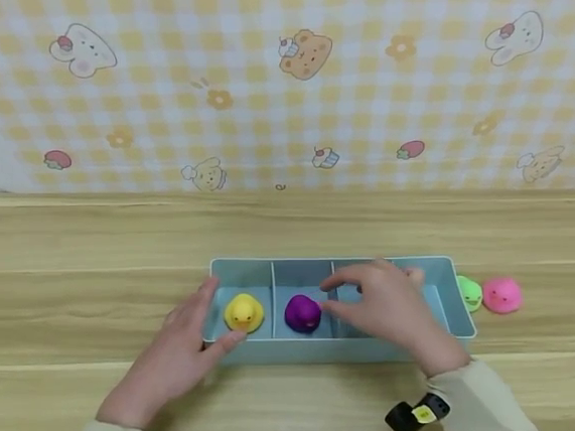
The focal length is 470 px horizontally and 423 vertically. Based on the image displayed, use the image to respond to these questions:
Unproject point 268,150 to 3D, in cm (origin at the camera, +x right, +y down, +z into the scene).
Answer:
(-2.8, -10.3, 67.2)

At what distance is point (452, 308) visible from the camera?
1.868 ft

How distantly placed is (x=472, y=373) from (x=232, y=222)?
413 mm

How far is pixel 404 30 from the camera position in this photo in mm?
546

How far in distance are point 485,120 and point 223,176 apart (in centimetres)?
38.3

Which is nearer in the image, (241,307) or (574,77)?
(241,307)

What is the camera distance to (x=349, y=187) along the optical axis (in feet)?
2.430

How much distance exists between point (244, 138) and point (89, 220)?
0.852ft

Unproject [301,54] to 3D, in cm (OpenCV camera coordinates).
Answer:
(1.7, -21.2, 55.8)

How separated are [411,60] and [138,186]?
442 mm

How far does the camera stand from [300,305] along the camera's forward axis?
1.797ft

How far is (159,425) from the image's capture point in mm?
485

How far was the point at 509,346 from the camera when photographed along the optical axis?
0.546 m

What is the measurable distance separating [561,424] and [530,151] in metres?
0.406

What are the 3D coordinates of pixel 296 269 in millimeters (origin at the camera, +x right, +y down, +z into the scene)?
(11, 75, 584)

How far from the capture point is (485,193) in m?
0.737

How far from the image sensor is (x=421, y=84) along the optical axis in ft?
1.956

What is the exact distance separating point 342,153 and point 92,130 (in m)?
0.350

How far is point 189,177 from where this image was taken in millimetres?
713
